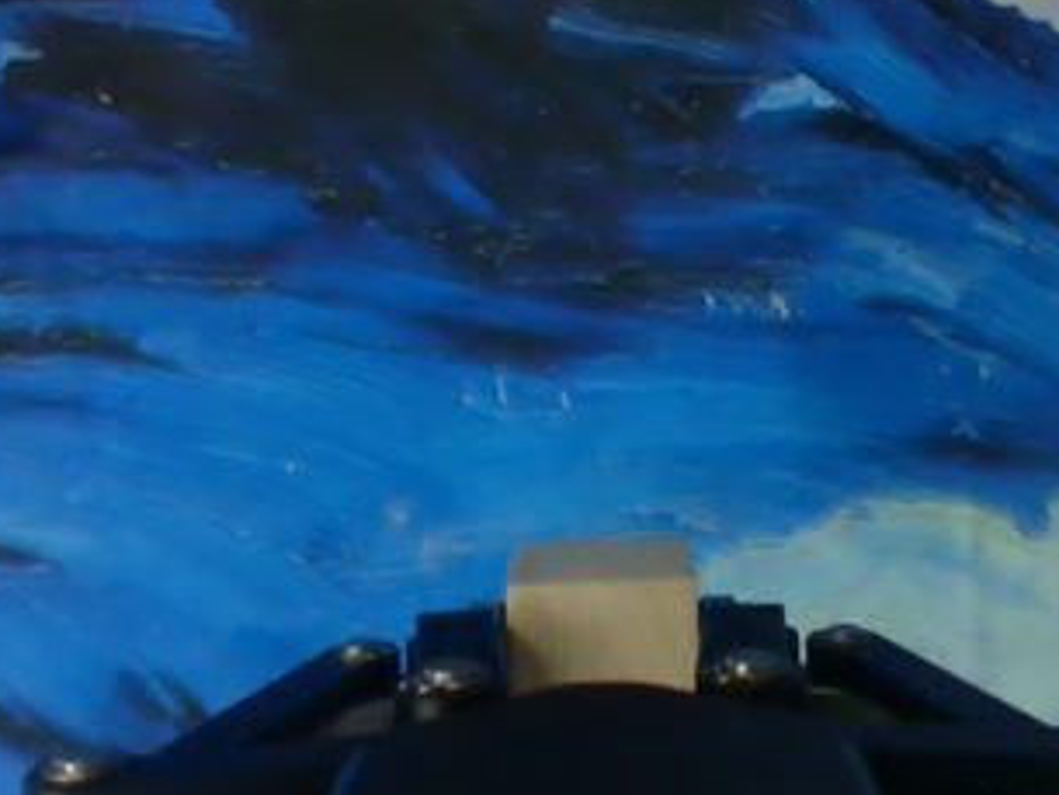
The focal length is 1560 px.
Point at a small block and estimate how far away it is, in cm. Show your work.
Position in the image: (602, 605)
Opposite edges: (505, 614), (696, 614)
Span in the image = 696 − 505 = 191 px
True span ≈ 1.7 cm
Depth = focal length × true span ÷ span in the image = 1560 × 1.7 ÷ 191 = 13.9 cm
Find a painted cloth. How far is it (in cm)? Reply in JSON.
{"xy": [376, 282], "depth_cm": 33.9}
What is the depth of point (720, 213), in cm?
33.8
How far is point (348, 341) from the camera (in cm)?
34.1
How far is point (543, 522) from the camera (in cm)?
34.7
